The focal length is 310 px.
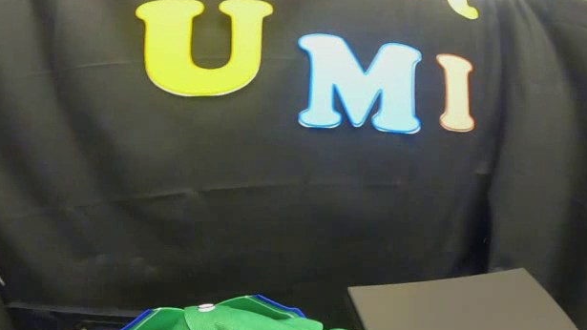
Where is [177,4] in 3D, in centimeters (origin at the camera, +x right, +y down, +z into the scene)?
(-24.8, -46.0, 61.9)

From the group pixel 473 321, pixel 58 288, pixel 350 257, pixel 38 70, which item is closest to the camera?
pixel 473 321

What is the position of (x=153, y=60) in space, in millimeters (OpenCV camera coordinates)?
(-305, -294, 638)

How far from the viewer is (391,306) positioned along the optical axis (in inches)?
12.66

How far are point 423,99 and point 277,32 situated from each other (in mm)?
466

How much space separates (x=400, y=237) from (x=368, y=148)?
348 mm

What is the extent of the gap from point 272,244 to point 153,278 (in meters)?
0.35

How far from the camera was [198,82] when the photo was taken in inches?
27.49

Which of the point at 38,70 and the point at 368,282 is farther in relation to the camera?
the point at 368,282

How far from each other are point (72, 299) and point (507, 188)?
1.44 metres

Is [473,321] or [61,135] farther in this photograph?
[61,135]

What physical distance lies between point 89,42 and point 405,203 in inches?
38.52

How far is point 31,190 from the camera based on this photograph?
0.53m

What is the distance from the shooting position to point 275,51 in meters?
0.75

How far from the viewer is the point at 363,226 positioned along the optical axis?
35.05 inches

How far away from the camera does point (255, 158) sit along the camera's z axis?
0.78 m

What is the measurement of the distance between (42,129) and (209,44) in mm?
443

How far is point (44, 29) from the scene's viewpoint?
1.523ft

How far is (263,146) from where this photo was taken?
778mm

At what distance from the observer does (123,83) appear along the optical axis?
24.25 inches

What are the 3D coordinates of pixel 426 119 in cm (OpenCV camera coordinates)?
(40.2, -17.3, 88.7)

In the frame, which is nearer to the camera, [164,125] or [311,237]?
[164,125]

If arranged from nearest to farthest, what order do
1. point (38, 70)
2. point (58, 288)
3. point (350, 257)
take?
point (38, 70), point (58, 288), point (350, 257)
